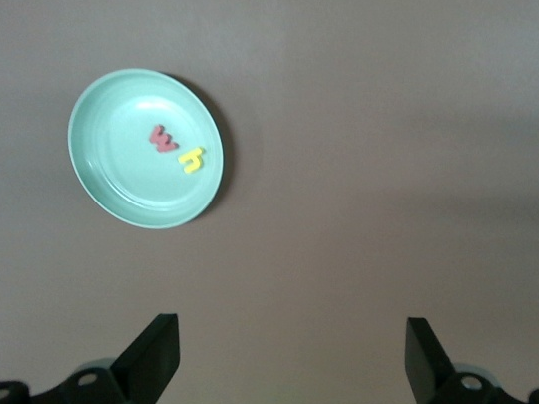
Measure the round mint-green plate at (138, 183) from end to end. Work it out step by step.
Real size ≈ 20.0 cm
Edge pixels: (86, 89), (204, 208)
Size in pixels = √((204 - 86)² + (208 - 89)²) = 168 px
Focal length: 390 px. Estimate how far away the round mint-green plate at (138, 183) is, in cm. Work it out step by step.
Depth = focal length · real size / size in pixels = 390 · 20.0 / 168 = 46.4 cm
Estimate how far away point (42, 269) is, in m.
0.569
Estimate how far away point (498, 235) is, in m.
0.495
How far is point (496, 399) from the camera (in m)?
0.100
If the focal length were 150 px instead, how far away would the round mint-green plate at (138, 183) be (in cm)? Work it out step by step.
Depth = focal length · real size / size in pixels = 150 · 20.0 / 168 = 17.9 cm
